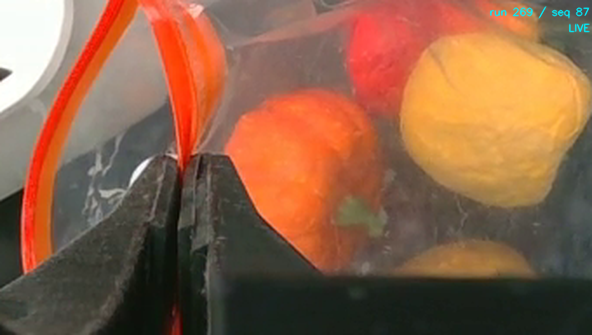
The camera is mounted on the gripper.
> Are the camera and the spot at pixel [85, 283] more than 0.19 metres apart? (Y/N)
N
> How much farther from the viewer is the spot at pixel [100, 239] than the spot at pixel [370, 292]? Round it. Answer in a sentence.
The depth gap between the spot at pixel [370, 292] and the farther spot at pixel [100, 239] is 0.06 metres.
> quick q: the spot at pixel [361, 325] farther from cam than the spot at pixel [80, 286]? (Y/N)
N
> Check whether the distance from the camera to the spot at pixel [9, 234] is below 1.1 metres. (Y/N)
Y
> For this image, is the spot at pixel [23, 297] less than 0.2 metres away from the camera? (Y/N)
Y
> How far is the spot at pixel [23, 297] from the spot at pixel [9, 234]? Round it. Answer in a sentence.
The spot at pixel [9, 234] lies at a distance from the spot at pixel [23, 297] of about 0.49 metres.
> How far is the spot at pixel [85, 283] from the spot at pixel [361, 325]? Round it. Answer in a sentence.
A straight line from the spot at pixel [85, 283] to the spot at pixel [361, 325] would be 0.06 metres long.
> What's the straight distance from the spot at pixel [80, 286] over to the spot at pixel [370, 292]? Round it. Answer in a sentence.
The estimated distance from the spot at pixel [370, 292] to the spot at pixel [80, 286] is 0.06 metres.
